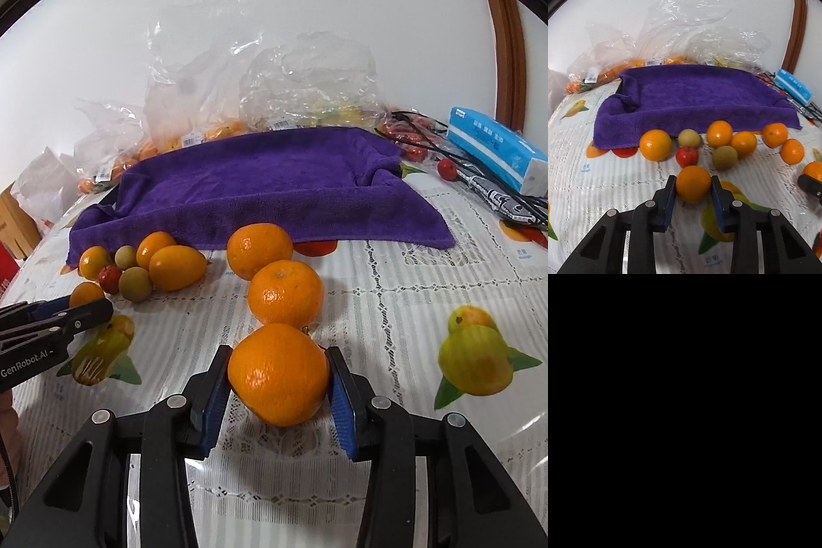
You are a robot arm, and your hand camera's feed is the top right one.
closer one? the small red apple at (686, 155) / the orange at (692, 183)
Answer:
The orange is in front.
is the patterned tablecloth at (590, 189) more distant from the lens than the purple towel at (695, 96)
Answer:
no
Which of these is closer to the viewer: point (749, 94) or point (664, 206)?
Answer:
The nearer one is point (664, 206).
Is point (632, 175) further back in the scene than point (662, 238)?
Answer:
yes
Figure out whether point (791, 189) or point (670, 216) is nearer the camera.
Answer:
Point (670, 216).
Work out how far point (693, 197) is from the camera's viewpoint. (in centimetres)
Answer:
Close to 9.6 cm.
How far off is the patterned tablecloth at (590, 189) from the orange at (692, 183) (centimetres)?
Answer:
~11.6 cm
